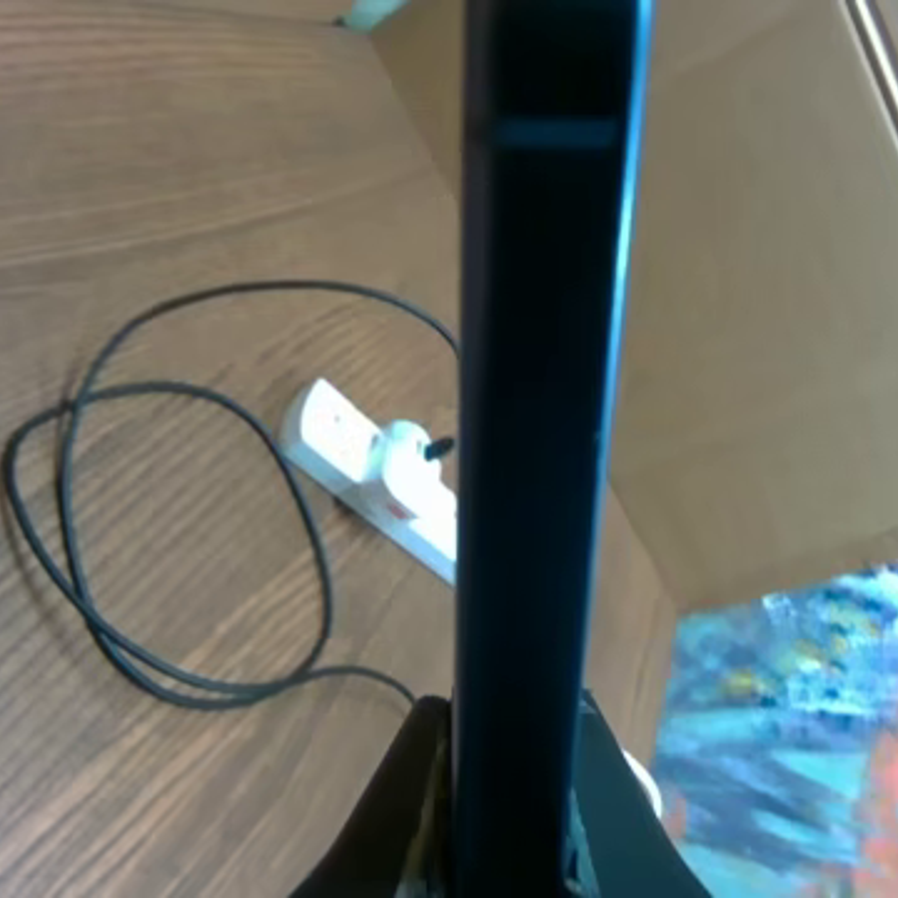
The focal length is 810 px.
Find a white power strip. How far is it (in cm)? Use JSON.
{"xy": [357, 457], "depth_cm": 55.0}
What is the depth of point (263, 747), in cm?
43.5
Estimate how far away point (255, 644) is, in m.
0.455
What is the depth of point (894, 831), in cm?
113.8
